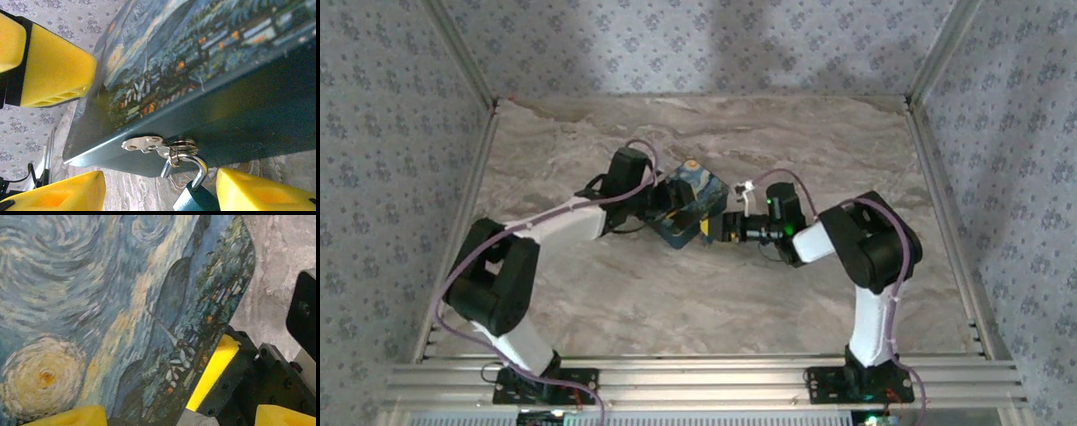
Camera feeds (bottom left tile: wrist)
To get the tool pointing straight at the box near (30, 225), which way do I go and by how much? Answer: 0.039 m to the left; 0.053 m up.
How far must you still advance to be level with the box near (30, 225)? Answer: 0.015 m.
